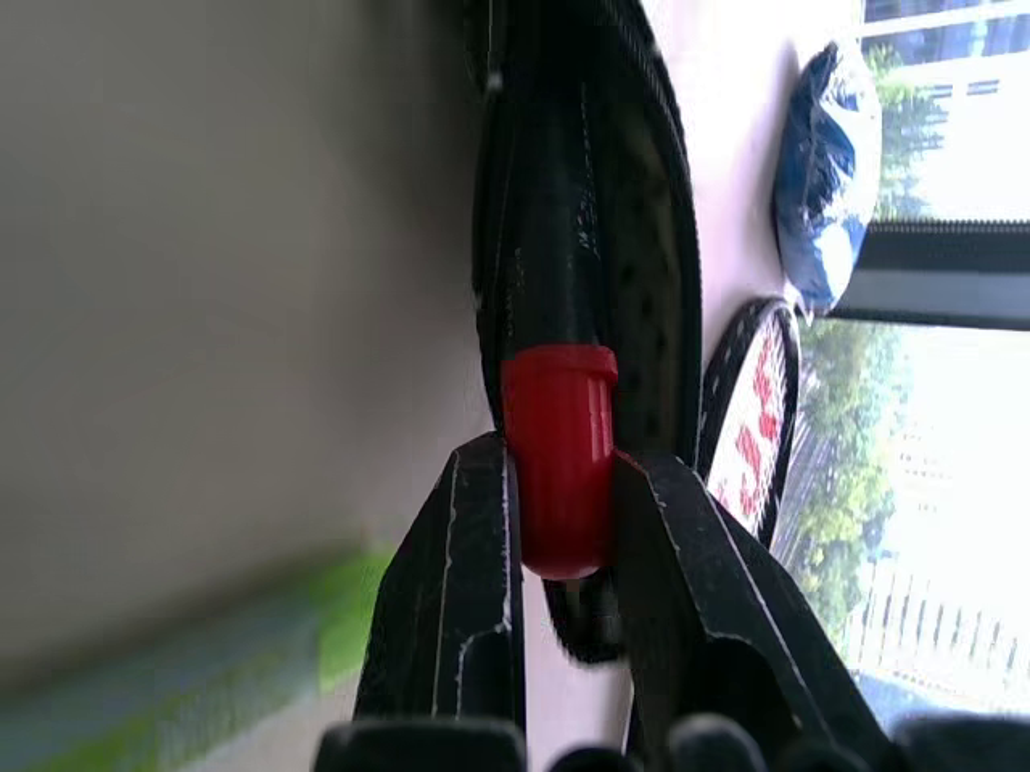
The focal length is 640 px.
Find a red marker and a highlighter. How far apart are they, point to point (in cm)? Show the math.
Red marker: at (557, 435), depth ≈ 9.2 cm
Highlighter: at (192, 674), depth ≈ 11.1 cm
Offset in the image plane ≈ 7.7 cm
Depth offset = 11.1 − 9.2 = 1.9 cm
Total distance = √(offset in the image plane² + depth offset²) = √(7.7² + 1.9²) = 7.9 cm
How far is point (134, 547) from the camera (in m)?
0.103
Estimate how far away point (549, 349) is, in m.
0.096
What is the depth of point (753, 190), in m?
0.381
